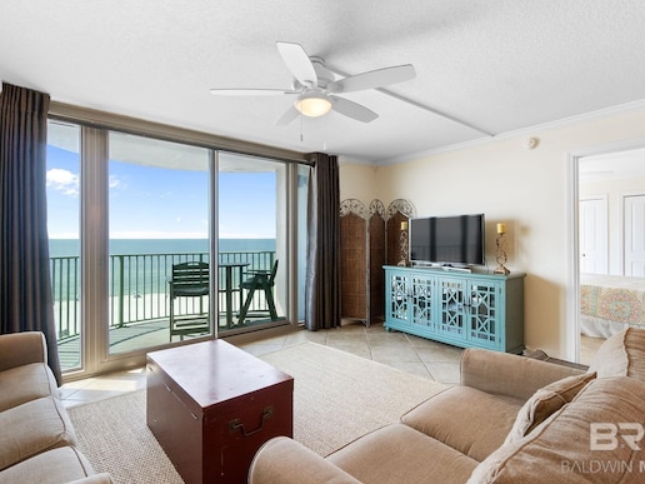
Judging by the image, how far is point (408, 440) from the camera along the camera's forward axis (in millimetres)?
1359

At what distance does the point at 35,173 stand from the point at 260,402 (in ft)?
8.04

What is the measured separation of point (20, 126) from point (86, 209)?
764 mm

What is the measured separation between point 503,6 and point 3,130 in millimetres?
3327

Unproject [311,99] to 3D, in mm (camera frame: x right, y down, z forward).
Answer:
(-67, -857, 2040)

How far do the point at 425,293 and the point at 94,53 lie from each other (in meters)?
3.73

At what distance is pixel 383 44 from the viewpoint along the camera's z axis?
1.98m

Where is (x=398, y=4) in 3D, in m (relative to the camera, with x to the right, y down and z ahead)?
(0.36, -1.15, 1.65)

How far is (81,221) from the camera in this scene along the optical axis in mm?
2951

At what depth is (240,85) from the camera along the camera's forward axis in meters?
2.49

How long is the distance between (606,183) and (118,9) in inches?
308

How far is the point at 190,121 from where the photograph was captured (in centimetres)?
328

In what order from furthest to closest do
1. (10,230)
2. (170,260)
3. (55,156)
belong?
1. (170,260)
2. (55,156)
3. (10,230)

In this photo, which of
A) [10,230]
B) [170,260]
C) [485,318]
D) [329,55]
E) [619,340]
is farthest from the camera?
[170,260]

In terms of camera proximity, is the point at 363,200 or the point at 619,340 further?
the point at 363,200

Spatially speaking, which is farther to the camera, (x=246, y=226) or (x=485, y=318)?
(x=246, y=226)

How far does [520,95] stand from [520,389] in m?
2.27

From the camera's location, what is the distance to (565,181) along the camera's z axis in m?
3.36

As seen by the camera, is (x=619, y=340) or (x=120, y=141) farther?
(x=120, y=141)

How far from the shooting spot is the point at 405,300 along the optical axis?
427cm

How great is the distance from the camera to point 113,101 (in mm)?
2769

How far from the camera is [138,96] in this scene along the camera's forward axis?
8.80 ft

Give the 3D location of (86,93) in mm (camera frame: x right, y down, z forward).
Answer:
(-1830, -1153, 2589)
